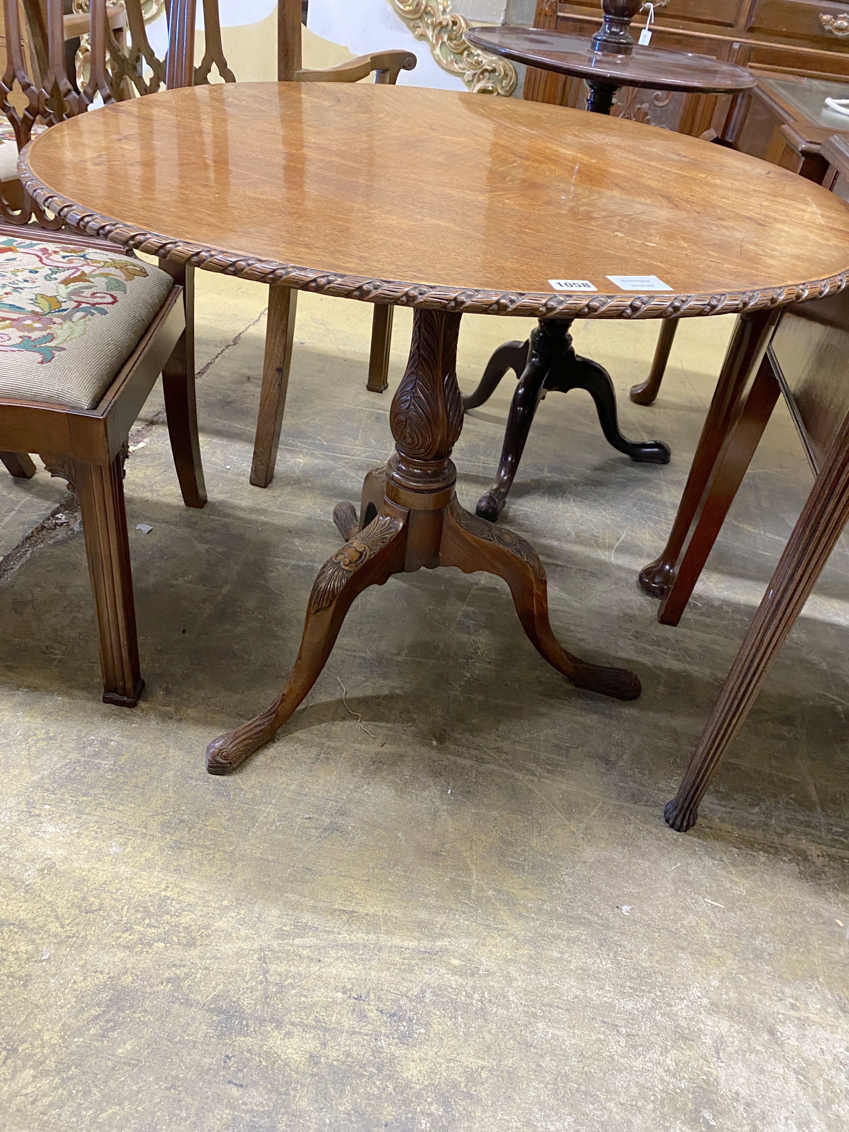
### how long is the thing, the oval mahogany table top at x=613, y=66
roughly 0.52 m

